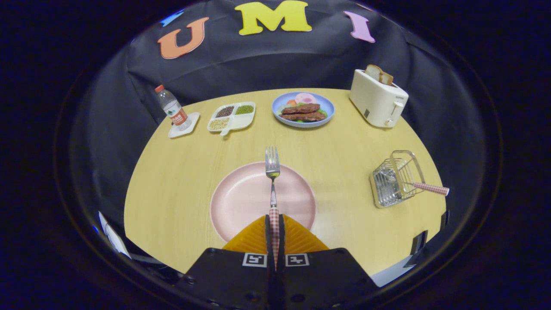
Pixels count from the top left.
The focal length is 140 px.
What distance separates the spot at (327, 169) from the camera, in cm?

I'd estimate 31.0cm.

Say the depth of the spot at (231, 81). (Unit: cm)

That's 59.0cm.

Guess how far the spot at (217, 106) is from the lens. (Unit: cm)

Close to 51.5cm.

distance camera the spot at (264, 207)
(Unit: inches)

About 10.2in from the camera.

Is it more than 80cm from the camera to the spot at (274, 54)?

No.

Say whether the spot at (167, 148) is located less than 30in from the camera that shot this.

Yes.

